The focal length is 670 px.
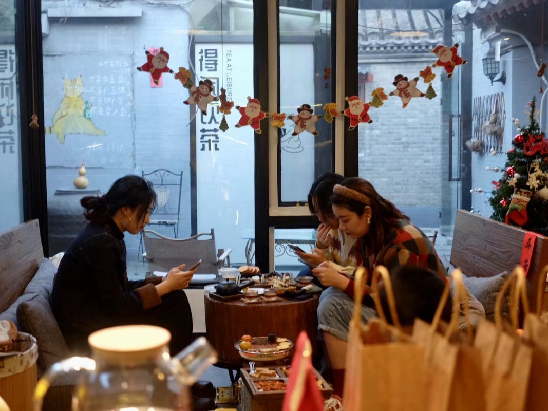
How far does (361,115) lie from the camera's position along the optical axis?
16.8 ft

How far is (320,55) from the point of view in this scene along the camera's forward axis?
5164mm

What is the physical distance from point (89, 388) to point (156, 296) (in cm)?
265

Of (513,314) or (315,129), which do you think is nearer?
(513,314)

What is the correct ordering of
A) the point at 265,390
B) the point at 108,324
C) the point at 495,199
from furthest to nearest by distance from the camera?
the point at 495,199, the point at 108,324, the point at 265,390

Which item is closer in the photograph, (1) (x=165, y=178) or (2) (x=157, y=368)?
(2) (x=157, y=368)

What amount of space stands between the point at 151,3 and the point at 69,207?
5.57 ft

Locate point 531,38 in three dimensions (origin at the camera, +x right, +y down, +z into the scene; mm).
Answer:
(2007, -1304, 5244)

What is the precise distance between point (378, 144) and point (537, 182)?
133cm

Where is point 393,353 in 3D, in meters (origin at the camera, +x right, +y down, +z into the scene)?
(0.18, 0.22, 1.00)

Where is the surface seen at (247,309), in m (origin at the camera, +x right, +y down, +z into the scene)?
(-0.15, 0.59, 3.79)

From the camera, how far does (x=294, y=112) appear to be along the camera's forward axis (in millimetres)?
5160

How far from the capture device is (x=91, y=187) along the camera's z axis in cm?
523

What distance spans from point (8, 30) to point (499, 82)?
371cm

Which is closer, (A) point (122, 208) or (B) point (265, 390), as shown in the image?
(B) point (265, 390)

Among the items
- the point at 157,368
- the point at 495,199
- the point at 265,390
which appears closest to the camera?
the point at 157,368

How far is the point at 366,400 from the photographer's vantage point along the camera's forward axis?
1.00m

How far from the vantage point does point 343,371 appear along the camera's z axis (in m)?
3.46

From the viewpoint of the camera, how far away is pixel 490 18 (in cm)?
525

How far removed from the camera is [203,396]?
3.83 meters

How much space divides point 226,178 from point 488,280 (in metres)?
2.30

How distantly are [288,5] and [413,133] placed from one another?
1392mm

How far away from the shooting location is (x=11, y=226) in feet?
15.6
